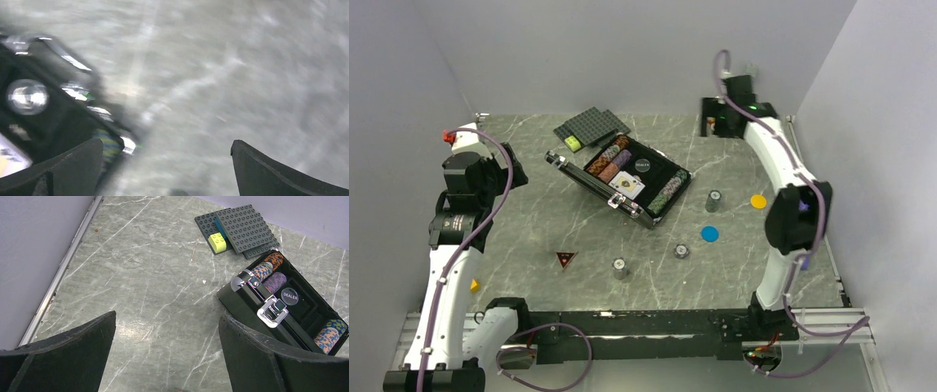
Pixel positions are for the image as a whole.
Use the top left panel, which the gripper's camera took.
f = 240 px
> How deep is the case located at [20, 109] relative to the fingertips, in the gripper's pointing direction?
[A] 13.7 centimeters
[B] 8.2 centimeters
[A]
> How far sideways must you move the gripper to be aligned with the case located at [20, 109]?
[A] right by 21.3 centimeters
[B] left by 21.3 centimeters
[B]
